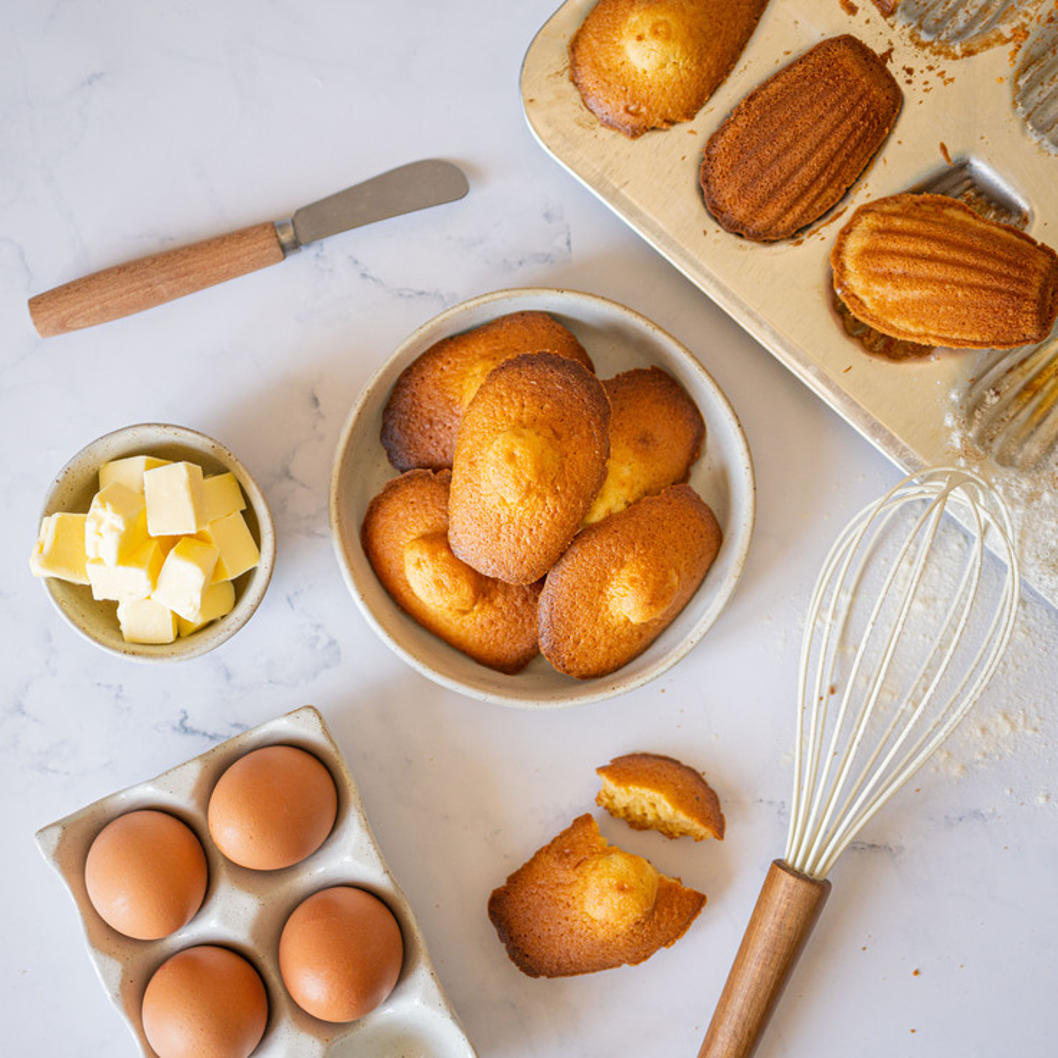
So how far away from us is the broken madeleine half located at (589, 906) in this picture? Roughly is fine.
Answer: 48 centimetres.
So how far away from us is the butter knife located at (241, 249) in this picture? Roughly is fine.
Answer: 49 centimetres.
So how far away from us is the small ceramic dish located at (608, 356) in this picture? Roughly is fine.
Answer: 50 centimetres.
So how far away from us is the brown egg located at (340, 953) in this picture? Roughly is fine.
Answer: 44 centimetres.
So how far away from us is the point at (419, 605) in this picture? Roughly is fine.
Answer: 48 centimetres.
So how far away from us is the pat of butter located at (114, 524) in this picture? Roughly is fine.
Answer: 44 centimetres.
